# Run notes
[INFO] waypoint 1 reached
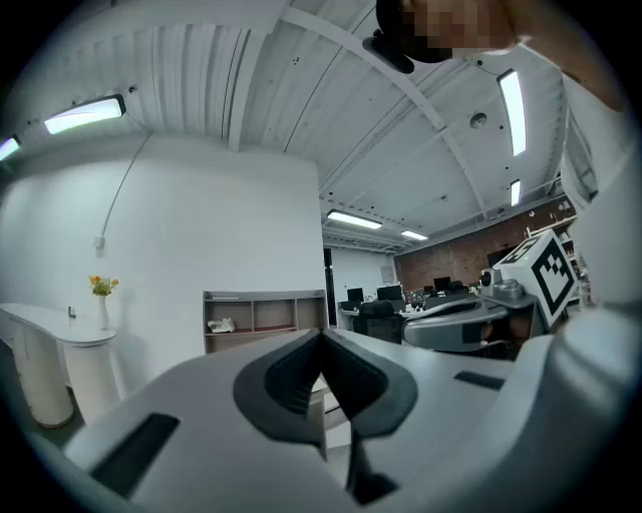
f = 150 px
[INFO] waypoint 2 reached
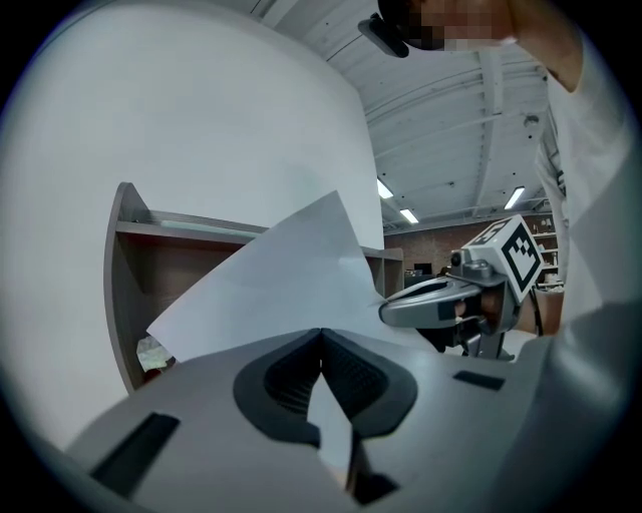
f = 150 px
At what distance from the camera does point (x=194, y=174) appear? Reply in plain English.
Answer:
It's roughly 0.24 m from the lens.
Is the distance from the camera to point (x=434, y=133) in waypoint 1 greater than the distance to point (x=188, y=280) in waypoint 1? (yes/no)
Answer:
Yes.
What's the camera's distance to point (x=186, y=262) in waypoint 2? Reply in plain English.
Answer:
The depth is 0.23 m.
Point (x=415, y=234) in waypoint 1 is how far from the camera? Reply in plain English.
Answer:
Point (x=415, y=234) in waypoint 1 sits about 3.60 m away.
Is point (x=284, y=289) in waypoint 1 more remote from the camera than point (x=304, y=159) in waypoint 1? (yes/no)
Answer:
No.
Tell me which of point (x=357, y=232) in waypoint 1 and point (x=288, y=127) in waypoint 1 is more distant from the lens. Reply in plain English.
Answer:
Point (x=357, y=232) in waypoint 1 lies farther out.
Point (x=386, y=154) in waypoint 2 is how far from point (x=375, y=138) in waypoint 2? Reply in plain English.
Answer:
I'd say 0.40 m.
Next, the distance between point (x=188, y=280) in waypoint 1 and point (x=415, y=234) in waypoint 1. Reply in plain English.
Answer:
4.47 m or so.
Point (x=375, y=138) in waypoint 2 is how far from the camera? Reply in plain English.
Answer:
Somewhere near 1.66 m.
